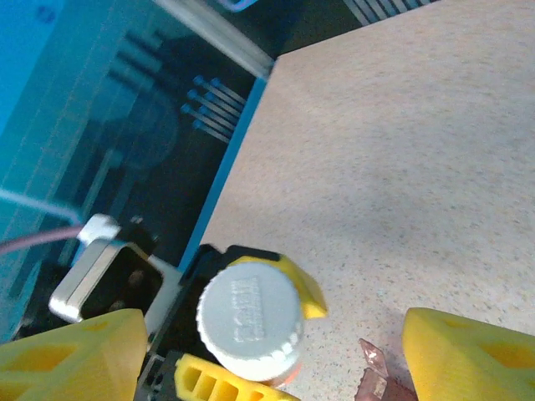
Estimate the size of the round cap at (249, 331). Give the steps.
True span ≈ 4.5 cm
Opposite edges: (249, 262), (249, 379)
Span in the image = 379 - 262 = 117 px
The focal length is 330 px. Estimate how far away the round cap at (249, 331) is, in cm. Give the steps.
Distance = focal length * true span / span in the image = 330 * 4.5 / 117 = 12.7 cm
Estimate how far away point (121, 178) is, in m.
0.693
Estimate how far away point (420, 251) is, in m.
0.358
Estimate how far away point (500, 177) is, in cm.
32.4
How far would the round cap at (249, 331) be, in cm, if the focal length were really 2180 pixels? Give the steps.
Distance = focal length * true span / span in the image = 2180 * 4.5 / 117 = 83.8 cm
